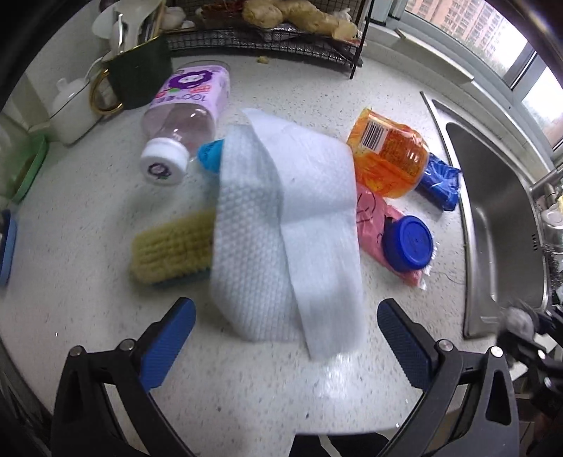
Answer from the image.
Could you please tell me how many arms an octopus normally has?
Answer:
Eight arms.
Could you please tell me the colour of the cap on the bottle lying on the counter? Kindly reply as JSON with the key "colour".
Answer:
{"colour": "white"}
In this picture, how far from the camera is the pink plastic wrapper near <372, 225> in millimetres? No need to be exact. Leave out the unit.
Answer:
163
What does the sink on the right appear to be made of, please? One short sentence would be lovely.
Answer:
The sink appears to be made of metal.
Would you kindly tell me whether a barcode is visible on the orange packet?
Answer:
Yes, there is one.
